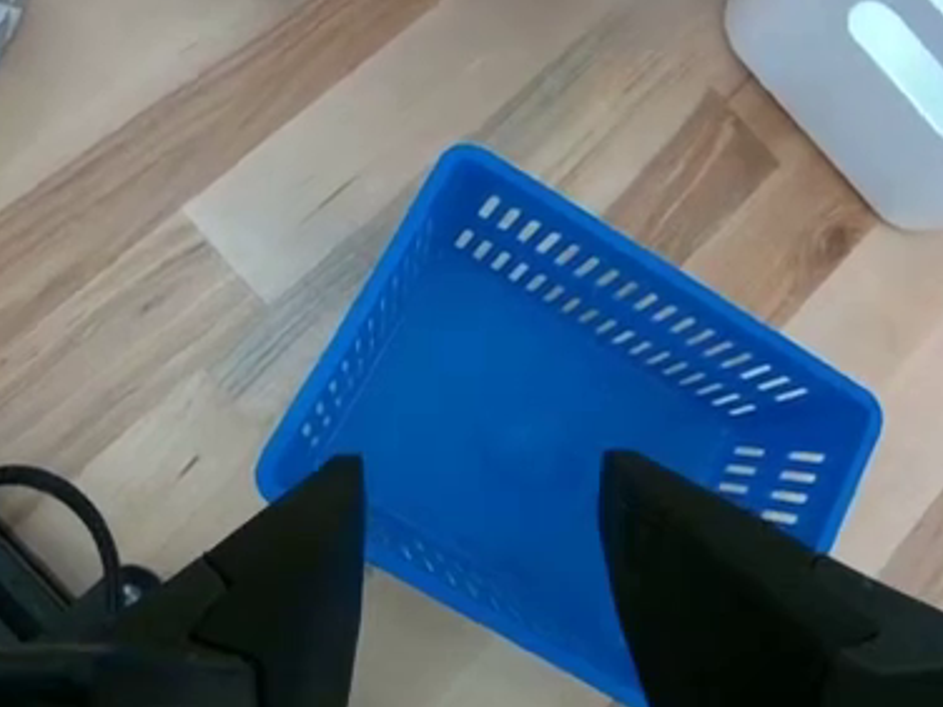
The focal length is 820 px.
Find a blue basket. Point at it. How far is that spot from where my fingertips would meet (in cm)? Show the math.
Where the fingertips would meet: at (482, 491), depth ≈ 11.0 cm
Blue basket: at (563, 427), depth ≈ 28.1 cm
Forward = object depth - fingertip depth = 28.1 - 11.0 = 17.1 cm
Right of the fingertips ≈ 4.4 cm
Down from the fingertips ≈ 0.8 cm
Straight-line distance = √(forward² + right² + down²) = √(17.1² + 4.4² + 0.8²) = 17.7 cm
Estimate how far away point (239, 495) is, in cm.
26.0
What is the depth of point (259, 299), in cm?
27.0
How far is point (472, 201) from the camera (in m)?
0.245
